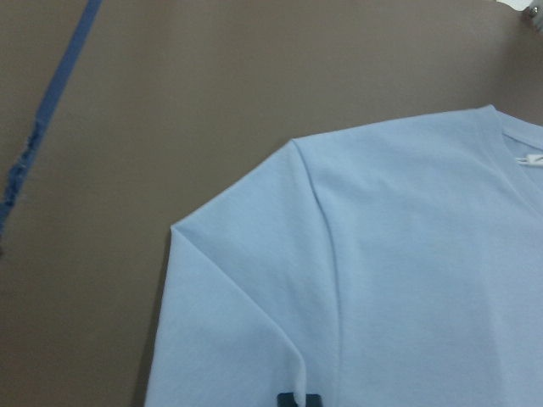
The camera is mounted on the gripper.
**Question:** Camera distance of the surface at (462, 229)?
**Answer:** about 9.9 inches

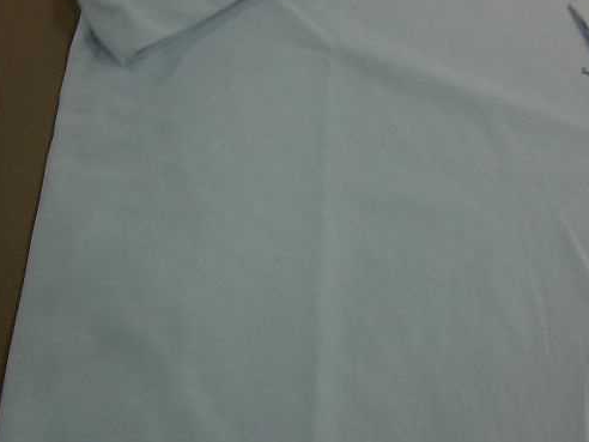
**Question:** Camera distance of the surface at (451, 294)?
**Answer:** about 12.2 inches

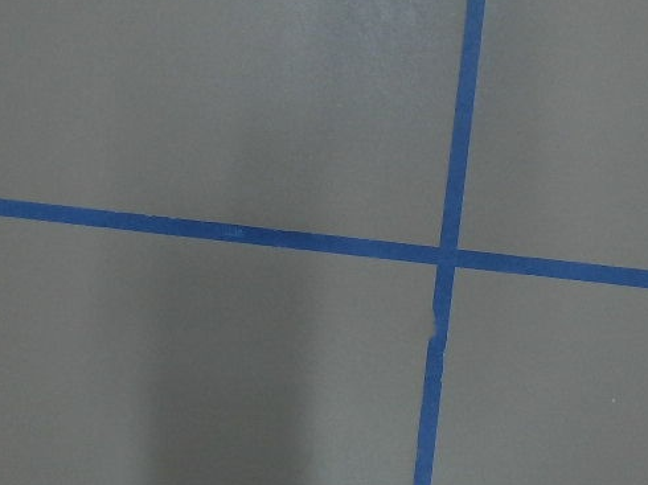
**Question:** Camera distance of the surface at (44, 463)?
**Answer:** about 13.7 inches

